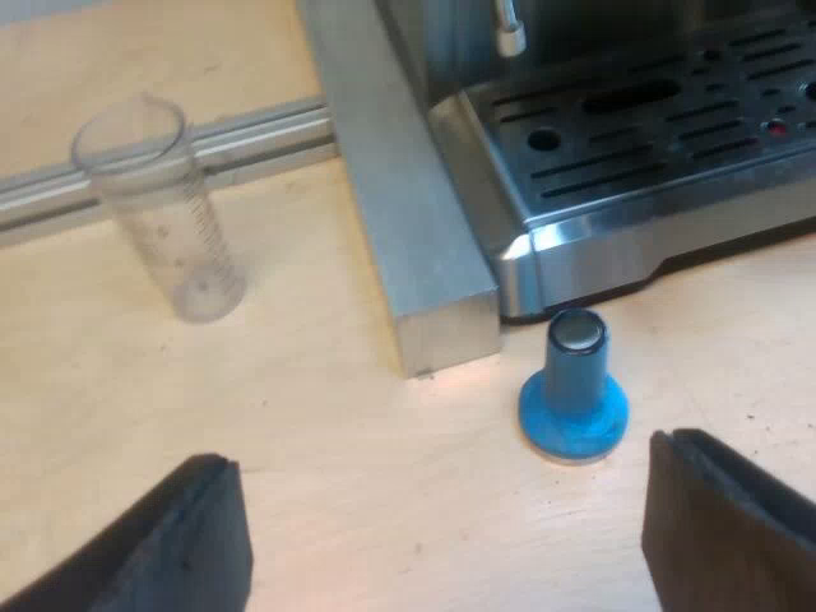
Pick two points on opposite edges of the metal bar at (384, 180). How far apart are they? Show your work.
Actual span: about 4.9 cm
Opposite edges: (352, 190), (442, 164)
Apparent span = sqrt((442 - 352)^2 + (190 - 164)^2) = 94 px
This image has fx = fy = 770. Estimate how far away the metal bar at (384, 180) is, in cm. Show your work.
Depth = focal length * actual span / apparent span = 770 * 4.9 / 94 = 40.1 cm
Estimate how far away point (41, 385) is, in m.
0.42
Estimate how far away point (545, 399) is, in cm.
34.8
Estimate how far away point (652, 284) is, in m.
0.41
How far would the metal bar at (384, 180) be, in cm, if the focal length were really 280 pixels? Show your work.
Depth = focal length * actual span / apparent span = 280 * 4.9 / 94 = 14.6 cm
